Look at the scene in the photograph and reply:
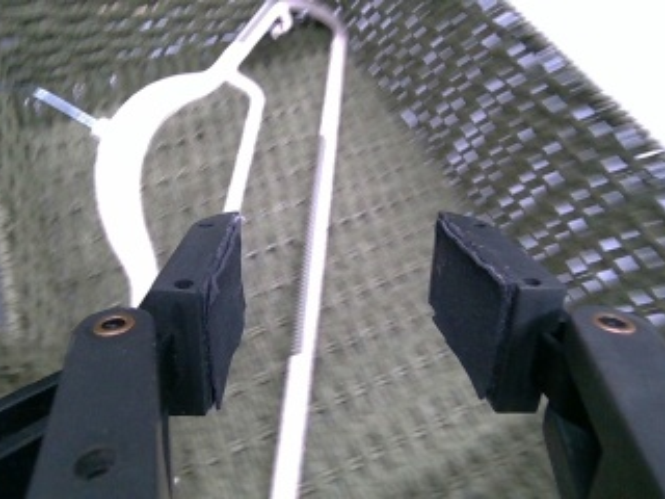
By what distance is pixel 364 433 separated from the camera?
8.93 inches

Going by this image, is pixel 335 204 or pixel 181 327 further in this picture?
pixel 335 204

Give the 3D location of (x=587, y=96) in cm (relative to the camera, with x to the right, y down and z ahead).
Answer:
(11.2, -6.7, 20.3)

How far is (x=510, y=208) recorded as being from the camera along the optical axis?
26.8 cm

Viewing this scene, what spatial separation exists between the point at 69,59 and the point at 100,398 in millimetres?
328

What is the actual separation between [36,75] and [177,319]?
1.044 feet

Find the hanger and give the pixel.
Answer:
(123,177)

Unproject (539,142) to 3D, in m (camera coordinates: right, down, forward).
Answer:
(0.105, -0.054, 0.233)

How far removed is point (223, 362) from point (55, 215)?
23.5 cm

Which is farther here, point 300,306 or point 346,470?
point 300,306

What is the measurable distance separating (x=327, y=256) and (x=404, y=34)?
0.516ft

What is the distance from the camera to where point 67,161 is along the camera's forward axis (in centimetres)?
28.3

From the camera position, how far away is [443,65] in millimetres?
276

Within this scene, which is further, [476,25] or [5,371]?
[476,25]

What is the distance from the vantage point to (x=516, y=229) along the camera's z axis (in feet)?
0.883

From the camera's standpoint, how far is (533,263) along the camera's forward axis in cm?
8.7

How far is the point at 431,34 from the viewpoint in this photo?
0.275 m

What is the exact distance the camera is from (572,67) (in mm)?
204
